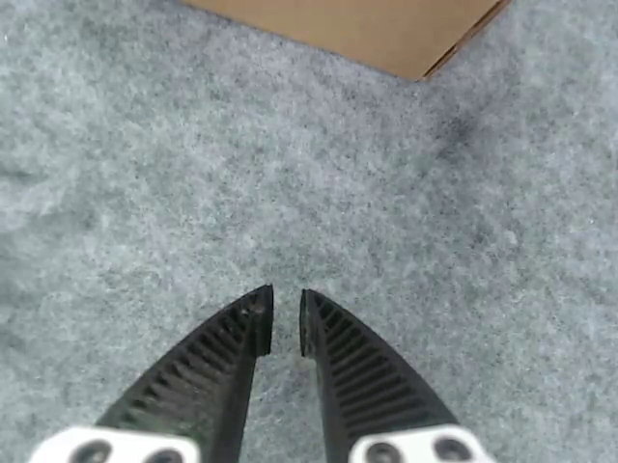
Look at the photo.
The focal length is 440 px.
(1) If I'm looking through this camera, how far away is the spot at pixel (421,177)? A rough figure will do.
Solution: About 22 centimeters.
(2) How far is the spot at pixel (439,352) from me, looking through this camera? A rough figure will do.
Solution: About 21 centimeters.
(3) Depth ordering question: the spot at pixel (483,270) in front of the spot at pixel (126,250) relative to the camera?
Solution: No.
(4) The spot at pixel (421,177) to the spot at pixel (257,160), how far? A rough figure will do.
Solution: About 8 centimeters.
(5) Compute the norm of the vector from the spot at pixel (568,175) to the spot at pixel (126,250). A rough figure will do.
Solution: About 22 centimeters.
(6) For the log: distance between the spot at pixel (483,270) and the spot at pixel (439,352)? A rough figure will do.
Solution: About 5 centimeters.
